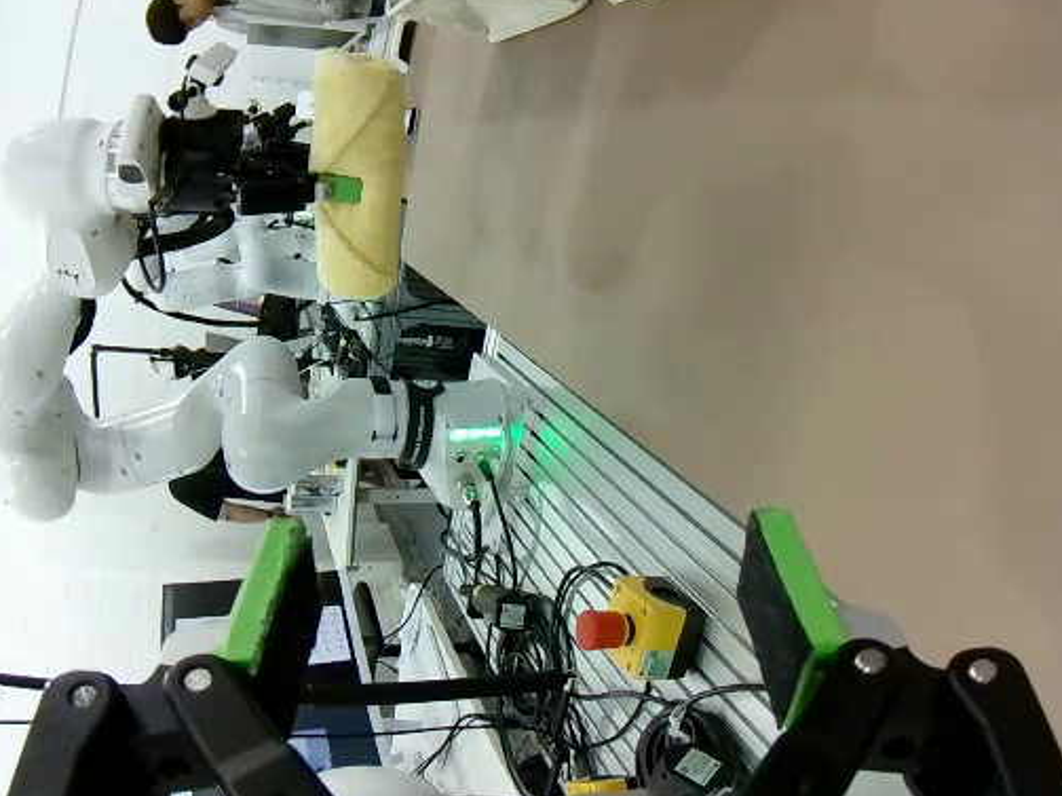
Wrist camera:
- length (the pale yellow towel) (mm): 212
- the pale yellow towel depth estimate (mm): 624
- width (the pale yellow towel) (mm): 80
